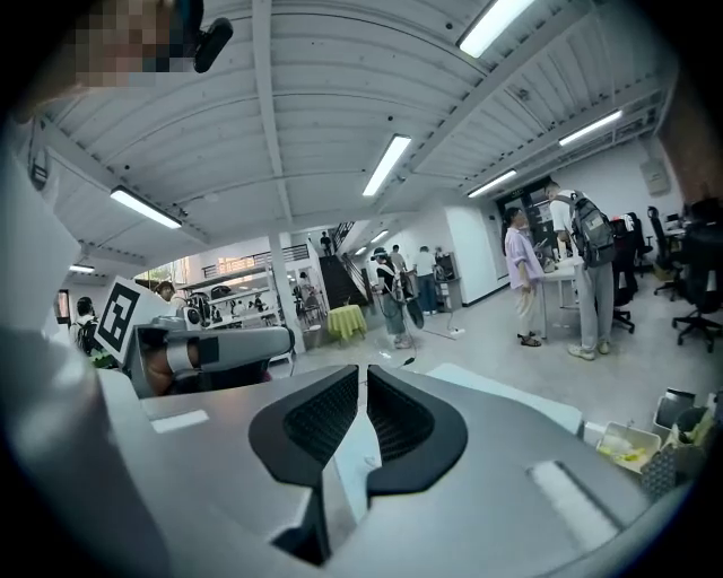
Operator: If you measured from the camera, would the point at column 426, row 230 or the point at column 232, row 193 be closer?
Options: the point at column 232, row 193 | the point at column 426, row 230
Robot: the point at column 232, row 193
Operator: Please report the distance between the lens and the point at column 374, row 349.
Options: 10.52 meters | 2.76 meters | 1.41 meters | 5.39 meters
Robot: 2.76 meters
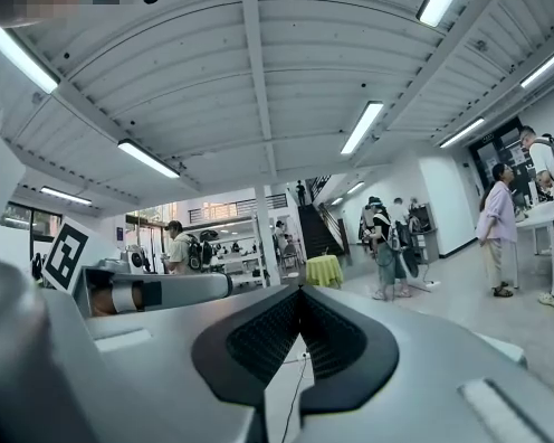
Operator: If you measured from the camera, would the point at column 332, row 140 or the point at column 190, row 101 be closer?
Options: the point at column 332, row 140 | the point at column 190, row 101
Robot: the point at column 190, row 101
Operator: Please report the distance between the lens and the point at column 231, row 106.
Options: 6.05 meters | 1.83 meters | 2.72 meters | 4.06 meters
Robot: 1.83 meters
